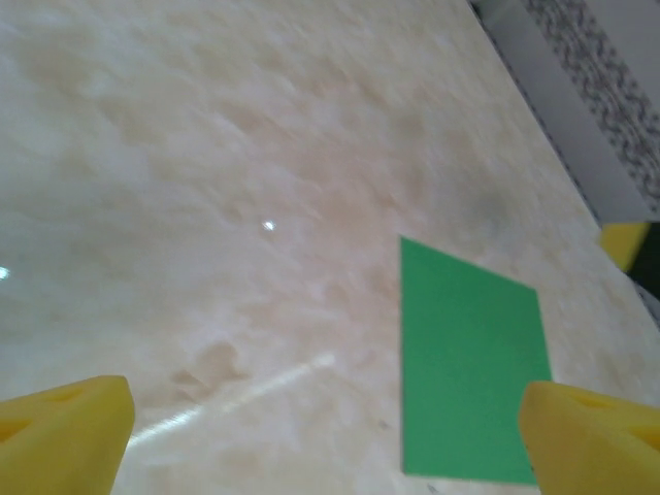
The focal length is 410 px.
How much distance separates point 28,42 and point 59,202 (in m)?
0.113

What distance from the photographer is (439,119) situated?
474mm

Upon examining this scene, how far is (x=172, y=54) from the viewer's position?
30.9 cm

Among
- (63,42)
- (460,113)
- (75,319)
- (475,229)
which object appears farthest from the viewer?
(460,113)

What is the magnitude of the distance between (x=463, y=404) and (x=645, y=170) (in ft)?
1.735

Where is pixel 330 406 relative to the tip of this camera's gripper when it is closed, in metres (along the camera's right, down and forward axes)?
(0.004, 0.068, 0.172)

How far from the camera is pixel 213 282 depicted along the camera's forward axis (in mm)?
258

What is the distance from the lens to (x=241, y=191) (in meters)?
0.295

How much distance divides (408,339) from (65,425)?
0.278 meters

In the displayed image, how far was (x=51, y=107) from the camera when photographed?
0.246 meters

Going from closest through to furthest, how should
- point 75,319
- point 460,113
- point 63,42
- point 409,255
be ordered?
point 75,319 < point 63,42 < point 409,255 < point 460,113

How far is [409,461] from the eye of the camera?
28.0 centimetres

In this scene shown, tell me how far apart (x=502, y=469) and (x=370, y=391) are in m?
0.137

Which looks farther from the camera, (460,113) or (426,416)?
(460,113)

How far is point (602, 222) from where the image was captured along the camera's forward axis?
66.1cm

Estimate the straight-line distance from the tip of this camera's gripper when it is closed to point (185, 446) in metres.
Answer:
0.159

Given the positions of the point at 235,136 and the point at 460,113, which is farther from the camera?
the point at 460,113

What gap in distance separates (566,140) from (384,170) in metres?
0.470

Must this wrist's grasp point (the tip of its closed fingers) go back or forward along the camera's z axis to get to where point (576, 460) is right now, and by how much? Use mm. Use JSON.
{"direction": "back", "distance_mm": 20}

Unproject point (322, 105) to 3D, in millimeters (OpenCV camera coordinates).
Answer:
(-1, -135, 376)

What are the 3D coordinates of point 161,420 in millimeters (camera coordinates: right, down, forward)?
(-86, 90, 214)

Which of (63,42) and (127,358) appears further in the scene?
(63,42)

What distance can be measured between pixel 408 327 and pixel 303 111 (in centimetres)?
20.7

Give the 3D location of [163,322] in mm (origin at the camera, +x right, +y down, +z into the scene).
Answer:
(-92, 41, 233)

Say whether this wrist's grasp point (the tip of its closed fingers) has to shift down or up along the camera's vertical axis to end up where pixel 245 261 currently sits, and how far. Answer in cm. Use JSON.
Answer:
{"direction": "up", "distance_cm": 2.7}

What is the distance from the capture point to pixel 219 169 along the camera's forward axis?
292 millimetres

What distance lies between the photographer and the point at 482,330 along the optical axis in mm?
371
